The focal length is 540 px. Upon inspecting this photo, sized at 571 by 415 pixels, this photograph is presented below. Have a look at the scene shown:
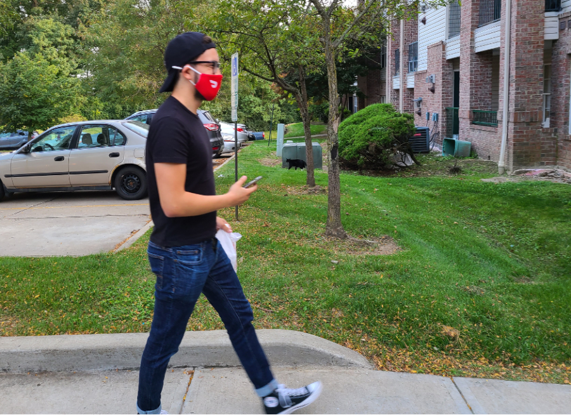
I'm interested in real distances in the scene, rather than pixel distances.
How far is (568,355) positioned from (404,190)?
786cm

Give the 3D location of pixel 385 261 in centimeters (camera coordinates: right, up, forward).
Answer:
(110, -59, 597)

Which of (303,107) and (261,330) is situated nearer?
(261,330)

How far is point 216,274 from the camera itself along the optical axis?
293 cm

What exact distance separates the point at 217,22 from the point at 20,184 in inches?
221

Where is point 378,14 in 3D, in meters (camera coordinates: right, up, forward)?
(1.54, 3.19, 9.00)

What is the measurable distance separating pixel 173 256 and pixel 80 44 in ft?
136

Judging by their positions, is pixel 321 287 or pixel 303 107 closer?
pixel 321 287

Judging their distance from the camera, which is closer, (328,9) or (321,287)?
(321,287)

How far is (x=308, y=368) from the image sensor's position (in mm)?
3840

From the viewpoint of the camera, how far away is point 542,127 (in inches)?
546

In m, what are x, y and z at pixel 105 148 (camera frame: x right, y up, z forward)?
(-3.56, 1.16, 10.76)

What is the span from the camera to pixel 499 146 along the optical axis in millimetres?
15023

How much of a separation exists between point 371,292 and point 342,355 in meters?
1.08

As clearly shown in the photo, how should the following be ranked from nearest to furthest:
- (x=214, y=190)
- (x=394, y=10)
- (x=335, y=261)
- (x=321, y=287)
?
1. (x=214, y=190)
2. (x=321, y=287)
3. (x=335, y=261)
4. (x=394, y=10)

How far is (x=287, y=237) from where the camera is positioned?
7.10m

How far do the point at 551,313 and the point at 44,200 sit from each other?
33.1 feet

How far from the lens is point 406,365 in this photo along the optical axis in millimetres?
3869

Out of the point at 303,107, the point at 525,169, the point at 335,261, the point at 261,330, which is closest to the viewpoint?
the point at 261,330

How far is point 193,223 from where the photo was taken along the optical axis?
2715mm

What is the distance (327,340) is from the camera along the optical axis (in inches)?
160

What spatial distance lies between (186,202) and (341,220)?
5.59 m

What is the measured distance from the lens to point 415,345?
13.4 ft
